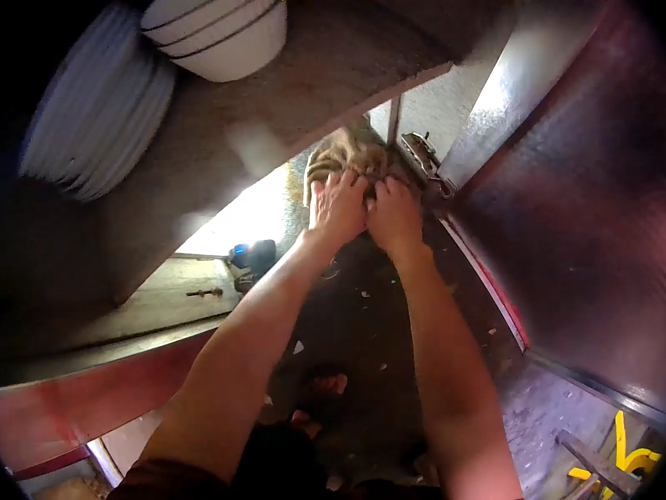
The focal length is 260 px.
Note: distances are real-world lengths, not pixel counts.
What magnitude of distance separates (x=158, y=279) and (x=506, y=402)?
0.817 m

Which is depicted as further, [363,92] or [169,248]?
[169,248]

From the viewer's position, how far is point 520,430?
1.465 ft

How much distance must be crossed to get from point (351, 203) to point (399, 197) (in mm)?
78

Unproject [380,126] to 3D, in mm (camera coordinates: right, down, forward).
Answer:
(82, -211, 396)

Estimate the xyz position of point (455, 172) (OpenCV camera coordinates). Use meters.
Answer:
(0.155, -0.097, 0.286)

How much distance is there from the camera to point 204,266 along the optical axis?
15.81 inches

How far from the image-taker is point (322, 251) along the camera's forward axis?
33.2 centimetres

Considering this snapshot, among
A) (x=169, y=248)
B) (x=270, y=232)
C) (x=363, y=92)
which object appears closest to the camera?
(x=363, y=92)

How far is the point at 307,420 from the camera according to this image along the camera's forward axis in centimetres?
48.6

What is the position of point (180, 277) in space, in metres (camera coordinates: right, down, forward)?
(-0.221, 0.040, 0.322)

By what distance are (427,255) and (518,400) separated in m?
0.582

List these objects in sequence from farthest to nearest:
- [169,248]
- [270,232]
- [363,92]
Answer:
[270,232] → [169,248] → [363,92]

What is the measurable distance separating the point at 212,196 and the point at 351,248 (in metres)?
0.442

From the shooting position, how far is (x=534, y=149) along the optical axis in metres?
0.153

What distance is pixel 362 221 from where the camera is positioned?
1.278ft

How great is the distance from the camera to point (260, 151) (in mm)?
172

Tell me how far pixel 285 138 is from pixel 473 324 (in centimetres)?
57.6

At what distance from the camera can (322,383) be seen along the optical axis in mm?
536

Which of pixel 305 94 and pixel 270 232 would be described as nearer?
pixel 305 94

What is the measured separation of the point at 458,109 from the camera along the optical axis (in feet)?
0.699

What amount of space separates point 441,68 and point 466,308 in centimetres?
52.8
